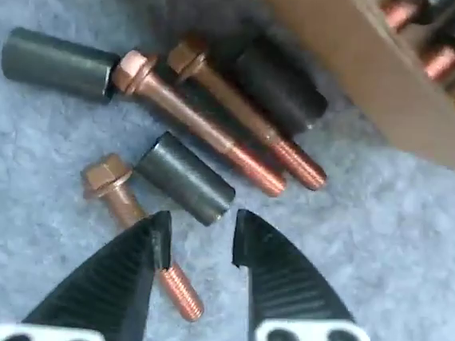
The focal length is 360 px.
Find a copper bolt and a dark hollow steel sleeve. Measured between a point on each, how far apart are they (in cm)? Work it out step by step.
Copper bolt: pixel (135, 78), depth ~ 12.6 cm
Dark hollow steel sleeve: pixel (37, 58), depth ~ 12.4 cm
Difference across the image ~ 3.4 cm
Depth difference = 12.6 - 12.4 = 0.2 cm
Distance = sqrt(difference across the image**2 + depth difference**2) = sqrt(3.4**2 + 0.2**2) = 3.4 cm
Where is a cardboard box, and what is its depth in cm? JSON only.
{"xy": [326, 1], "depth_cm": 9.3}
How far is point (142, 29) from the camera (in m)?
0.14
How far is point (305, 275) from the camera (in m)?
0.10
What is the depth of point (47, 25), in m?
0.14
